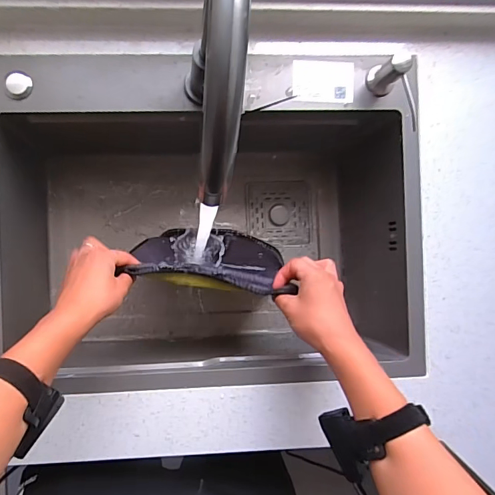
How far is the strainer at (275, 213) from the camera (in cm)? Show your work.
Edge pixels: (246, 213), (312, 213)
Real span ≈ 12.7 cm
Span in pixels = 312 - 246 = 66 px
Focal length ≈ 410 px
Distance from the camera = focal length · real span / span in pixels = 410 · 12.7 / 66 = 78.9 cm
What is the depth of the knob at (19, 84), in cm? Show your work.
Edge pixels: (18, 71), (18, 100)
Real span ≈ 3.7 cm
Span in pixels = 100 - 71 = 29 px
Distance from the camera = focal length · real span / span in pixels = 410 · 3.7 / 29 = 52.3 cm
